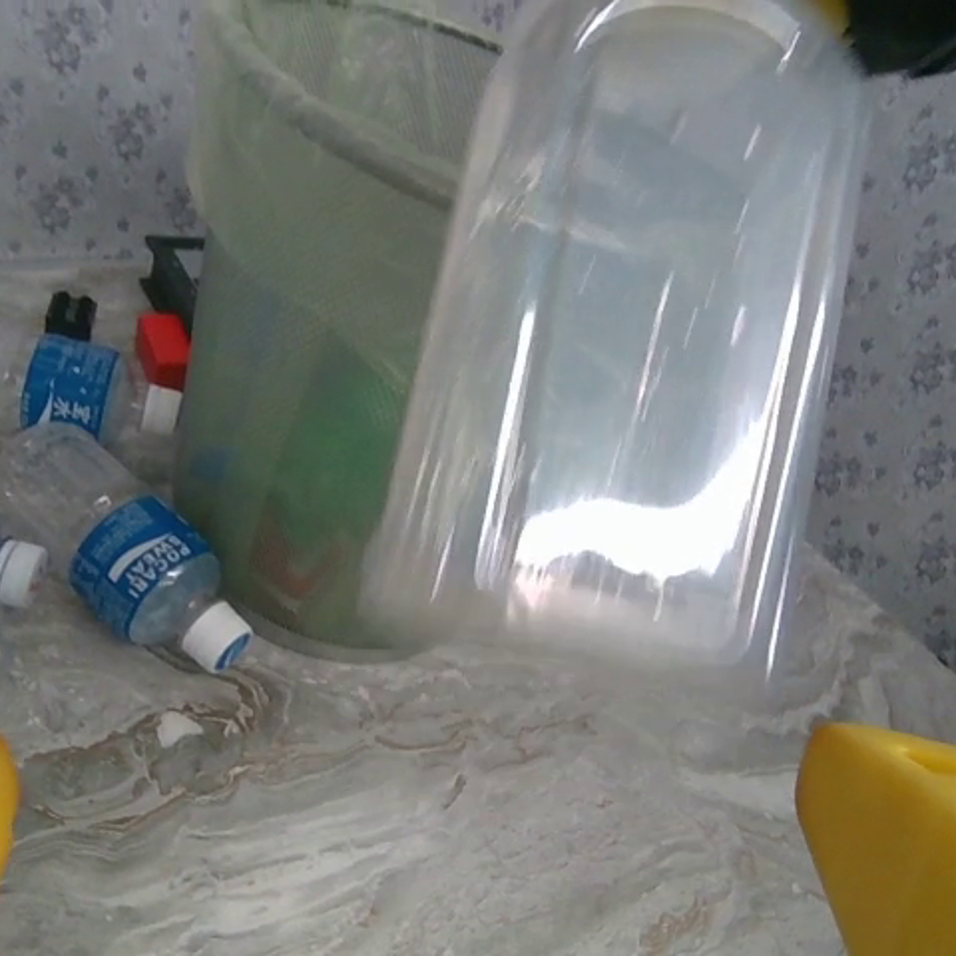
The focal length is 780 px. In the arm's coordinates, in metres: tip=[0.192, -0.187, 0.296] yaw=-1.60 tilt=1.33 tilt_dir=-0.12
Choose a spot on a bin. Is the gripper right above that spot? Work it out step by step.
Bin: pixel (303, 299)
Spot straight below the gripper: below the image
Gap right in the image ~ -0.018 m
Gap up in the image ~ 0.225 m
Image right, in the arm's axes = (cos(yaw), sin(yaw)) = (cos(-1.60), sin(-1.60)) = (-0.029, -1.000)
Image up, in the arm's axes = (-sin(yaw), cos(yaw)) = (1.000, -0.029)
Move = gap right * image right + gap up * image up = -0.018 * (-0.029, -1.000) + 0.225 * (1.000, -0.029) = (0.226, 0.011) m
Goal = tip + move = (0.192, -0.187) + (0.226, 0.011) = (0.418, -0.176) m
Distance to move = sqrt(0.226**2 + 0.011**2) = 0.226 m
Lined up (within 0.02 m)? 0.226 >= 0.02, so no
